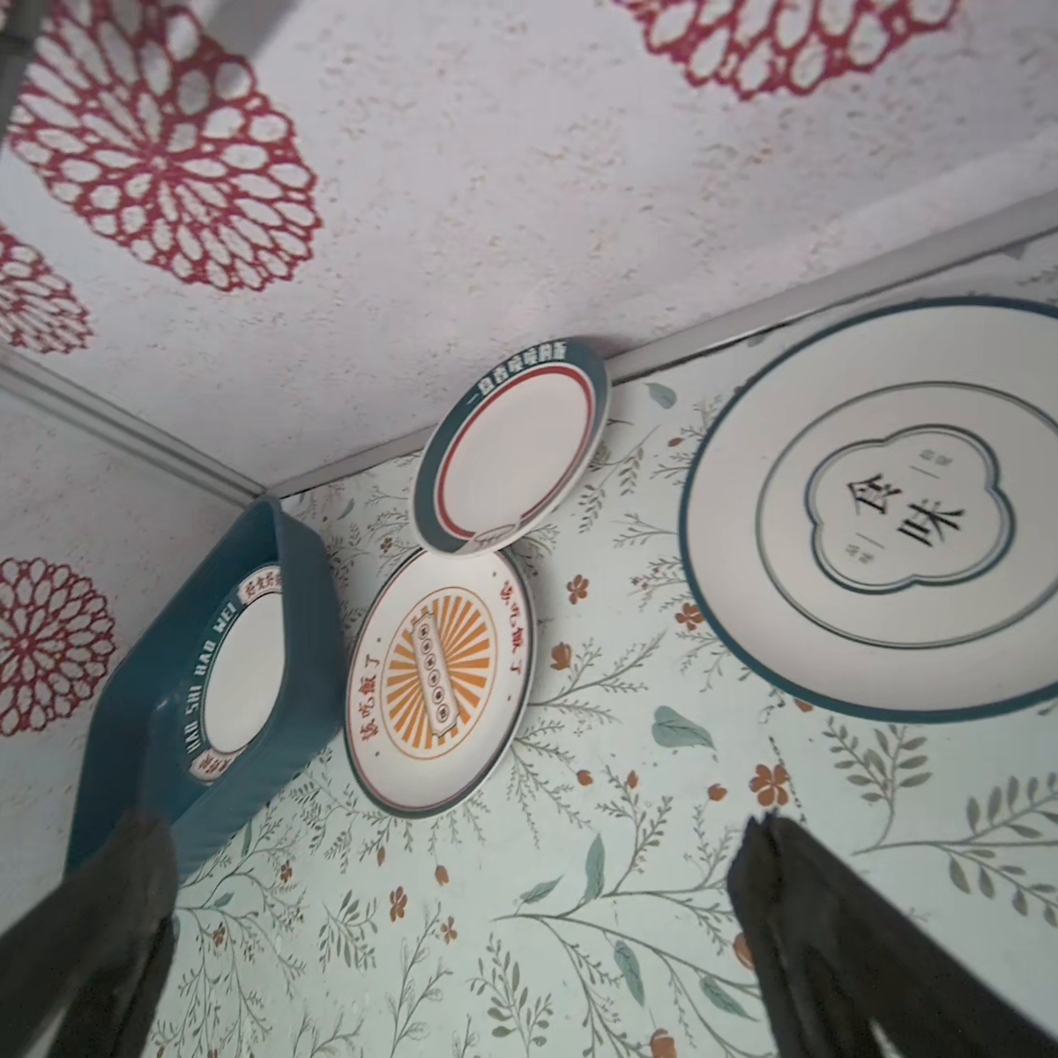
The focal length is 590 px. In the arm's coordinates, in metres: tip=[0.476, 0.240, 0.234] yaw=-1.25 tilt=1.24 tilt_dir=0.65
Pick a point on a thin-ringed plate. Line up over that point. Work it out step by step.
Thin-ringed plate: at (947, 508)
Spot straight below the gripper: (855, 924)
Error right in the picture ~ 0.086 m
Error up in the picture ~ 0.133 m
Picture right, in the arm's axes = (cos(yaw), sin(yaw)) = (cos(-1.25), sin(-1.25)) = (0.315, -0.949)
Picture up, in the arm's axes = (-sin(yaw), cos(yaw)) = (0.949, 0.315)
Move = error right * picture right + error up * picture up = 0.086 * (0.315, -0.949) + 0.133 * (0.949, 0.315) = (0.153, -0.040) m
Target = tip + move = (0.476, 0.240) + (0.153, -0.040) = (0.629, 0.200) m
Length of the move = sqrt(0.153**2 + (-0.040)**2) = 0.158 m
Already lined up (within 0.02 m)? 0.158 >= 0.02, so no
